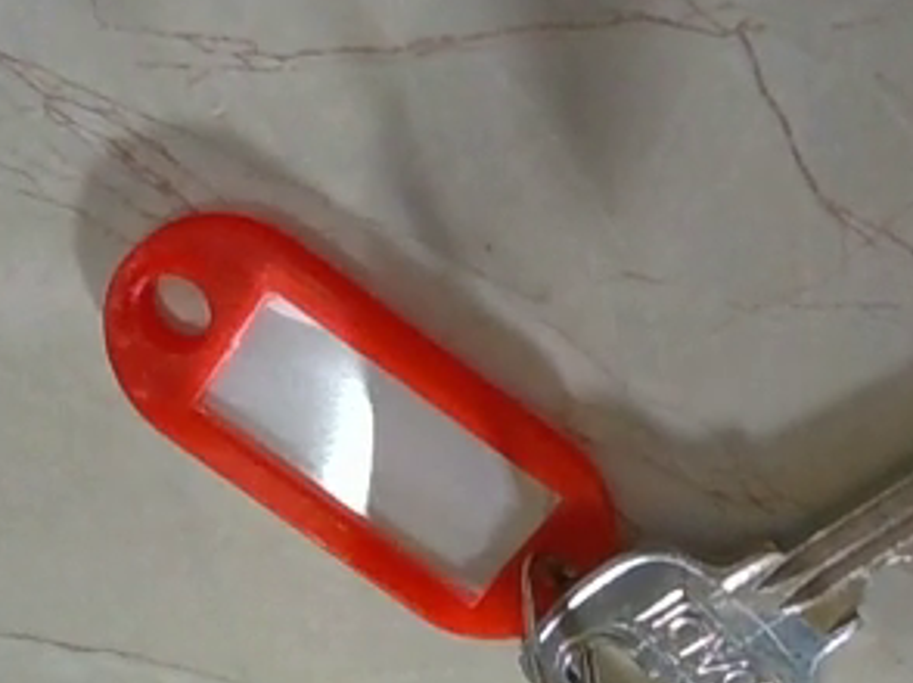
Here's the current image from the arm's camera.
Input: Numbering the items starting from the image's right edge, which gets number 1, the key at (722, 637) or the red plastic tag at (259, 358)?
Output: the key
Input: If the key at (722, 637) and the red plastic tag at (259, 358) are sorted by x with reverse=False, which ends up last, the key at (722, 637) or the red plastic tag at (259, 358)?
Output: the key
